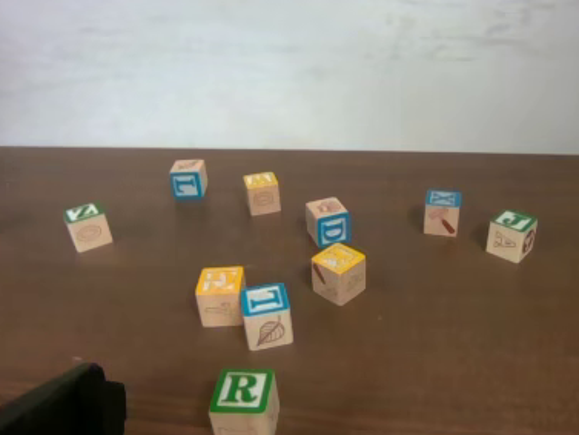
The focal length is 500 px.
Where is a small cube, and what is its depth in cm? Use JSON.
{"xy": [513, 225], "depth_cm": 41.3}
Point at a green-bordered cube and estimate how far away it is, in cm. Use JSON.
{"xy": [86, 222], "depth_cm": 43.5}
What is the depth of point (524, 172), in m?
0.564
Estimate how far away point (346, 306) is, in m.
0.372
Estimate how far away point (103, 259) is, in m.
0.430
